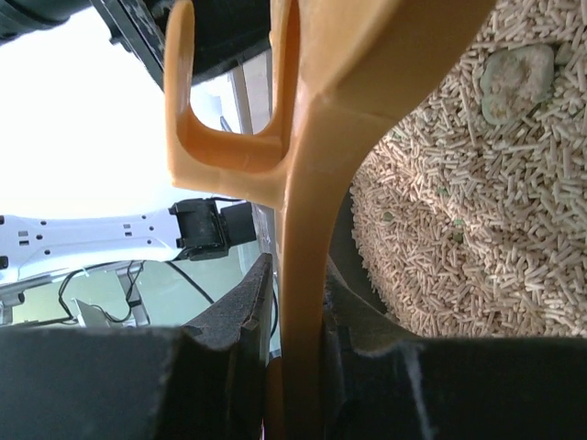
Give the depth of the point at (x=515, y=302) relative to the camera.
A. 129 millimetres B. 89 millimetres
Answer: A.
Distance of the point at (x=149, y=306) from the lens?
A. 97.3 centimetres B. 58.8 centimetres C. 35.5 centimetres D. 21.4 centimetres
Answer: A.
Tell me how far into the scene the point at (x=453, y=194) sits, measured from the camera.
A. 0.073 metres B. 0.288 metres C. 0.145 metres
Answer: C.
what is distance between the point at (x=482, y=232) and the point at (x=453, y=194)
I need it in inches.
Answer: 0.7 inches.
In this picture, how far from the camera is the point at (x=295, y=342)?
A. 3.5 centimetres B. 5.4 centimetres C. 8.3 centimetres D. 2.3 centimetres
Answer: C.
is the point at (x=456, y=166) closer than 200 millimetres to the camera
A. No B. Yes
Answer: B.
